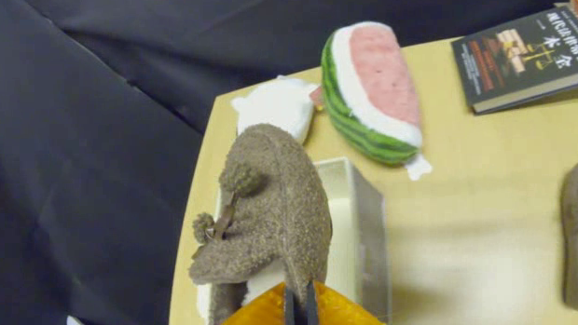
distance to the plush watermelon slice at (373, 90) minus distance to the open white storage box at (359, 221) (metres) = 0.097
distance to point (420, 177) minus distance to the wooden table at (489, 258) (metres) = 0.119
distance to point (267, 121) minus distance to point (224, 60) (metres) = -0.272
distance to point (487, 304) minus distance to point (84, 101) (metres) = -0.463
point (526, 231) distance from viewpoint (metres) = 0.311
